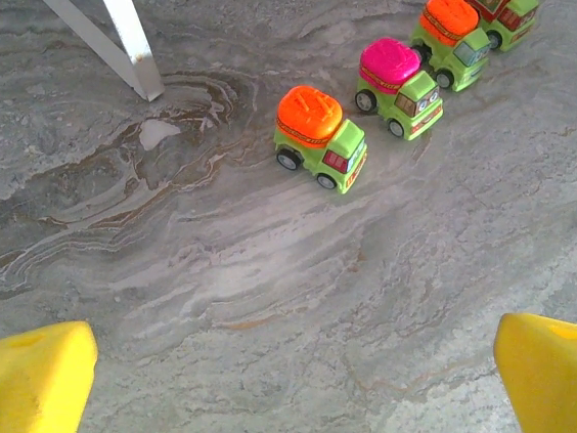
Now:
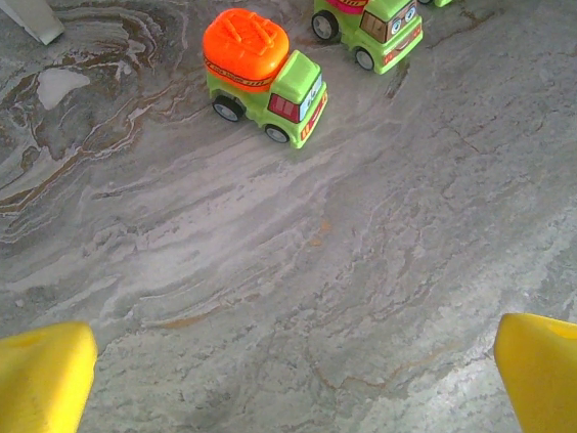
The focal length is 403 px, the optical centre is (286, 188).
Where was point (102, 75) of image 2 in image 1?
[190, 127]
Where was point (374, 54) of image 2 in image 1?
[405, 125]
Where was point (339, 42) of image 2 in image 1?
[376, 114]
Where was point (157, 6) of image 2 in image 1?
[234, 77]
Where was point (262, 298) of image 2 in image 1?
[309, 310]
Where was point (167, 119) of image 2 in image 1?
[239, 164]
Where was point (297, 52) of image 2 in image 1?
[347, 120]
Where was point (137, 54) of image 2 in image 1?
[217, 113]
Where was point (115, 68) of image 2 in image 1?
[200, 122]
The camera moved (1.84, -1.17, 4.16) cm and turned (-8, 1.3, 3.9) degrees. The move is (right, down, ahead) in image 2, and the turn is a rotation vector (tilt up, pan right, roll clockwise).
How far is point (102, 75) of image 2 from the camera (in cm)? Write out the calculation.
Same point in image 1: (190, 127)
Lens distortion: small
Corrected for the turn = (190, 127) rotated by (8, -1.3, -3.9) degrees = (171, 75)
Shift in x = 171 - 102 = 69 px
Pixels from centre = 171 - 286 = -115 px
Depth = (focal length × move right - pixels from centre × move ahead) / shift = (403 × 1.84 - (-115) × 4.16) / 69 = (741.52 - (-478.4)) / 69 = 1219.92 / 69 = 17.7 cm
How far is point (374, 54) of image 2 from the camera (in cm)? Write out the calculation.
Same point in image 1: (405, 125)
Lens distortion: small
Corrected for the turn = (405, 125) rotated by (8, -1.3, -3.9) degrees = (392, 58)
Shift in x = 392 - 374 = 18 px
Pixels from centre = 392 - 286 = 106 px
Depth = (focal length × move right - pixels from centre × move ahead) / shift = (403 × 1.84 - 106 × 4.16) / 18 = (741.52 - 440.96) / 18 = 300.56 / 18 = 16.7 cm
